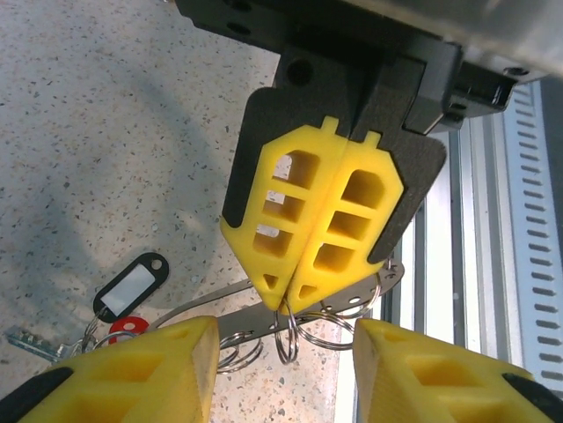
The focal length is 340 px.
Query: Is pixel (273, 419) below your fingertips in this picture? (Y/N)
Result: Y.
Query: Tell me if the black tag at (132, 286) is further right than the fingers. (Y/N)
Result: N
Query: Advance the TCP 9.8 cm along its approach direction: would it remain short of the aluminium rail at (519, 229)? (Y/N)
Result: Y
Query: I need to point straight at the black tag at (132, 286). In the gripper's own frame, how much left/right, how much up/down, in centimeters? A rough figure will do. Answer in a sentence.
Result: The in-plane displacement from the gripper axis to the black tag at (132, 286) amounts to 9 cm to the left and 6 cm down.
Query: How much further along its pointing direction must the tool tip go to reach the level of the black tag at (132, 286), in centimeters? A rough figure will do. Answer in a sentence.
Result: Only counting the approach direction, the black tag at (132, 286) is forward of the fingertip plane by 9 cm.
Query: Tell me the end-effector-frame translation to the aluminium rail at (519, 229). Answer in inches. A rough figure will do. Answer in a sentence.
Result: In the end effector's own frame, reaching the aluminium rail at (519, 229) takes a move of 7 in to the right, 2 in down and 6 in forward.
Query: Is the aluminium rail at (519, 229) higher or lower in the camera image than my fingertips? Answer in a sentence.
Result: The aluminium rail at (519, 229) is higher in the camera image.
